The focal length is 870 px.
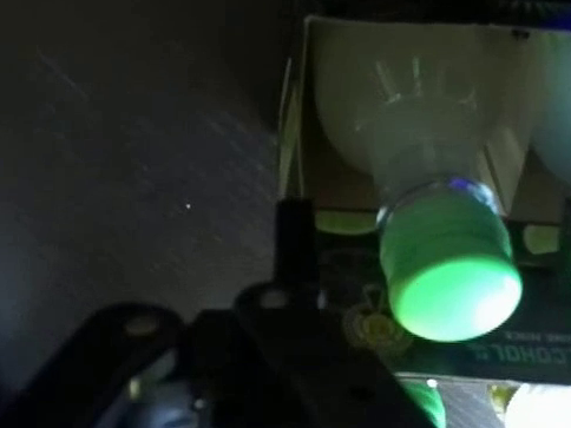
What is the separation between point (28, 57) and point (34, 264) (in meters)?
0.11

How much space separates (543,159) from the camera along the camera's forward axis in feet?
0.73

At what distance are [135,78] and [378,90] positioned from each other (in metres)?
0.16

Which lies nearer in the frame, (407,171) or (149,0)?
(407,171)

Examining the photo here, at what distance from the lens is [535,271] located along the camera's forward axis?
216mm

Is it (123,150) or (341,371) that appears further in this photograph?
(123,150)

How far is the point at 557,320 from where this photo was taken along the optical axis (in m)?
0.20

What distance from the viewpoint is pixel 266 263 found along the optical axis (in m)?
0.40

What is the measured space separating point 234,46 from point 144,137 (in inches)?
2.21

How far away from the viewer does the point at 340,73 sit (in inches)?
8.27

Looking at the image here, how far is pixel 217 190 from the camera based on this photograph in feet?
1.23

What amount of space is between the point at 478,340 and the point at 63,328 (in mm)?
276

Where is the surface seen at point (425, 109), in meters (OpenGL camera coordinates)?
(0.033, 0.025, -0.205)

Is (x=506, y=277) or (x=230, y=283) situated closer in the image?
(x=506, y=277)

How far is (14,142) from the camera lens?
1.166ft

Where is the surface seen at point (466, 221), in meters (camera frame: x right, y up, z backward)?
(0.037, -0.001, -0.175)

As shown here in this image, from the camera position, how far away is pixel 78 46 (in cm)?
32.9

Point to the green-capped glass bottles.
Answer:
(413, 119)
